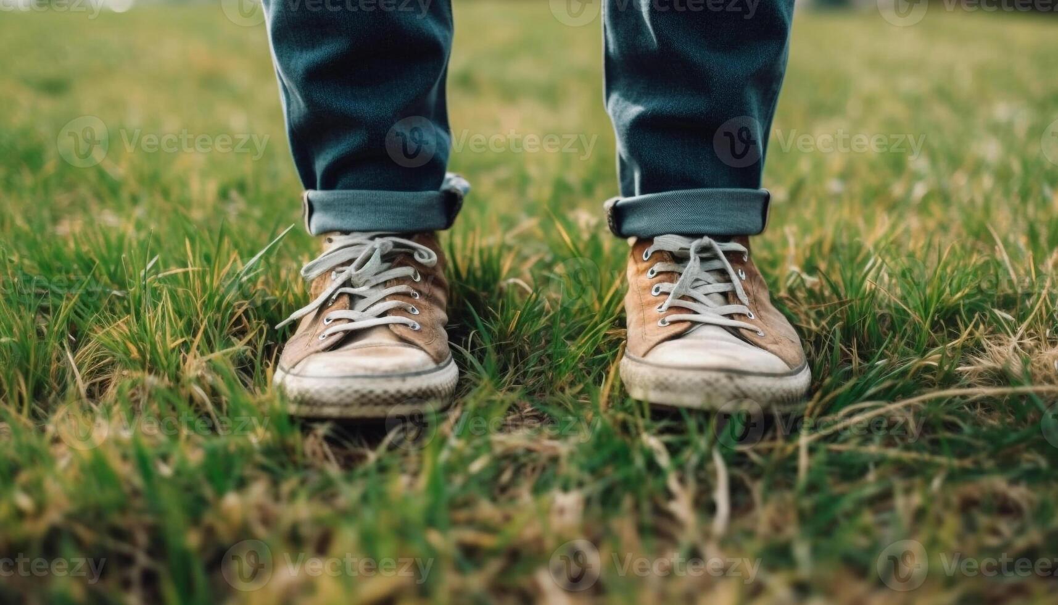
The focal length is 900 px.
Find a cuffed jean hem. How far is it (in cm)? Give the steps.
Location: (690, 212)
Endpoints: (607, 216), (766, 208)
Apparent size = √((766 − 607)² + (216 − 208)²) = 159 px
True size ≈ 10.2 cm
Depth = focal length × true size / apparent size = 900 × 10.2 / 159 = 57.7 cm
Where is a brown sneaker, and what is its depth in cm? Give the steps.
Location: (706, 328)
Endpoints: (632, 254), (793, 403)
Apparent size = √((793 − 632)² + (403 − 254)²) = 219 px
True size ≈ 13.1 cm
Depth = focal length × true size / apparent size = 900 × 13.1 / 219 = 53.8 cm
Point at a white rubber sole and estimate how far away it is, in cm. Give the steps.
Location: (712, 387)
Endpoints: (621, 381), (807, 391)
Apparent size = √((807 − 621)² + (391 − 381)²) = 186 px
True size ≈ 10.4 cm
Depth = focal length × true size / apparent size = 900 × 10.4 / 186 = 50.3 cm
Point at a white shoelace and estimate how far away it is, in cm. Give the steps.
Location: (363, 281)
Endpoints: (278, 325), (433, 251)
Apparent size = √((433 − 278)² + (325 − 251)²) = 172 px
True size ≈ 10.9 cm
Depth = focal length × true size / apparent size = 900 × 10.9 / 172 = 57.0 cm
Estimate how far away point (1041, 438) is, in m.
0.485
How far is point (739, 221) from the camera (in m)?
0.582
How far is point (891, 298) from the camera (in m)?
0.616
